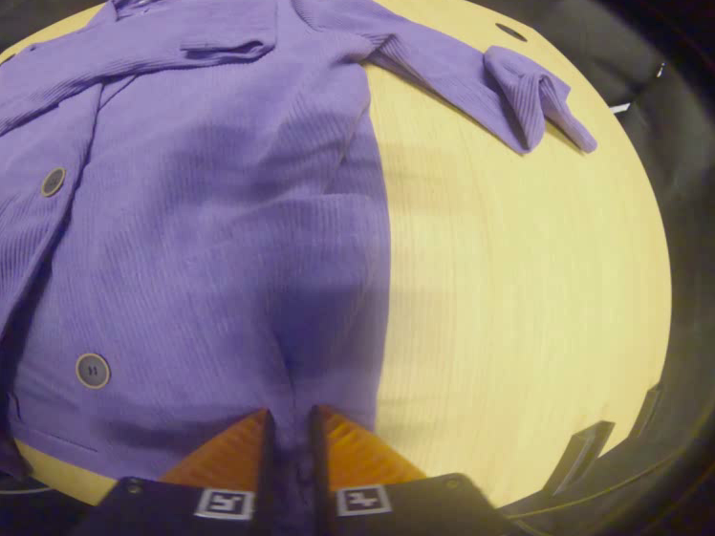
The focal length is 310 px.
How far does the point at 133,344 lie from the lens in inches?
4.31

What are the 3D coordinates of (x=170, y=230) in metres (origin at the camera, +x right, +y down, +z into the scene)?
(-0.087, -0.021, 0.125)

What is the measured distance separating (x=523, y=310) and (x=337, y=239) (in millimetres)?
123

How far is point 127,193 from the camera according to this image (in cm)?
12.0

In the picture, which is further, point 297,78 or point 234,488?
point 297,78

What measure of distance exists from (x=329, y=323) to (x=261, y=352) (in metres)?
0.03

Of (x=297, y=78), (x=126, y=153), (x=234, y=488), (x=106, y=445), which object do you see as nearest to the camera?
(x=234, y=488)

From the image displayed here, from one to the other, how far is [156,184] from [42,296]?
0.333 feet

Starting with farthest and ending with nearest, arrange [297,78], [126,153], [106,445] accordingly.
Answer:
[297,78], [126,153], [106,445]

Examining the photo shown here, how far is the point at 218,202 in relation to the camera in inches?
5.26

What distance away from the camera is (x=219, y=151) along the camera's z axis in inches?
5.36

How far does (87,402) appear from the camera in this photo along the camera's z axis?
0.10m

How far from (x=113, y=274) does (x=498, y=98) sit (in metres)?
0.29

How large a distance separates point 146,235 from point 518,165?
0.24 m

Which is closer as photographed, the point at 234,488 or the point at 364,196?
the point at 234,488

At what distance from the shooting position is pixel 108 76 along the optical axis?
0.12m

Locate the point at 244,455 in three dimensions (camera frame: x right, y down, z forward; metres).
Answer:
(-0.037, 0.077, 0.086)

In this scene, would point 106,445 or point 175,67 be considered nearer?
point 106,445

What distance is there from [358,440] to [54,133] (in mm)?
280

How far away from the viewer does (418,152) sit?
17.2 centimetres

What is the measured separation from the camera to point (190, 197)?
0.426ft

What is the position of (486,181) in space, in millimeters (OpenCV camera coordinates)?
(85, -62, 178)

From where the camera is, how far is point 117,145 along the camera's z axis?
12.9cm
